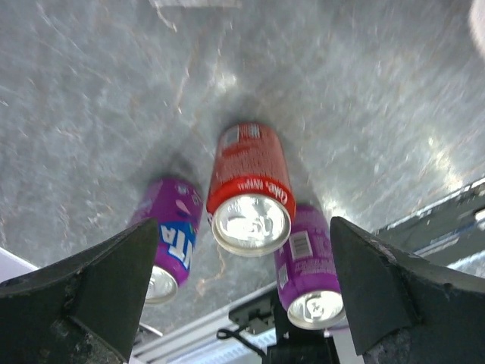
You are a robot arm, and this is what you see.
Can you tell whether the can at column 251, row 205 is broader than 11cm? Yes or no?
No.
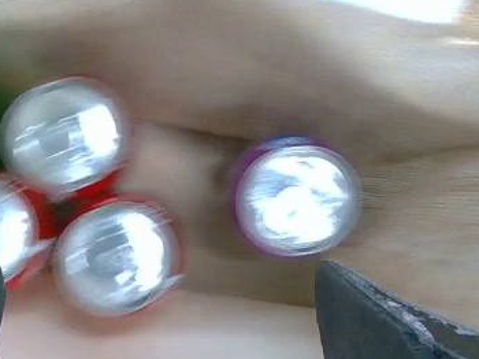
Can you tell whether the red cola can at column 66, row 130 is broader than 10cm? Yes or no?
No.
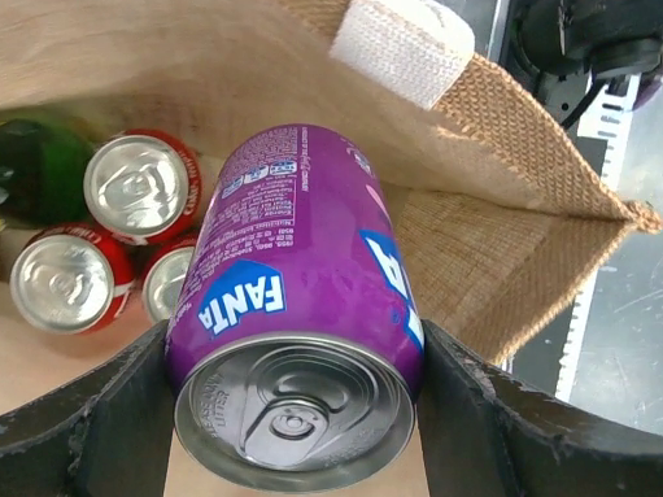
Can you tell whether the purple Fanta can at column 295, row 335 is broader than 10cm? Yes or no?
No.
